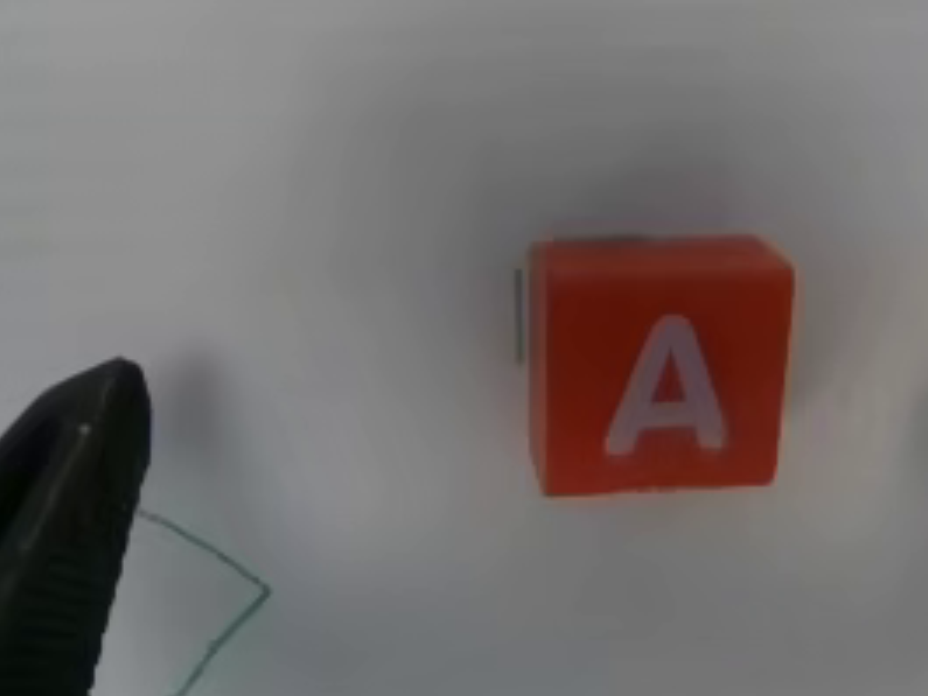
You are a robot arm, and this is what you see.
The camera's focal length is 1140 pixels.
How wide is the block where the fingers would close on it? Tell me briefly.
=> The real-world width of the block is close to 3.1 centimeters.
